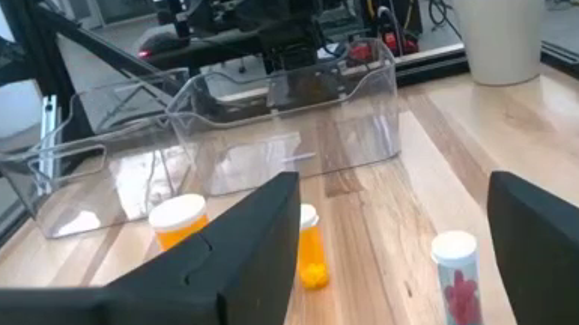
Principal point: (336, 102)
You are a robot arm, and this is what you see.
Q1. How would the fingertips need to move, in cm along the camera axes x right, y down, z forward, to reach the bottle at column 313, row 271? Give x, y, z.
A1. (-3.1, 11.2, 26.8)

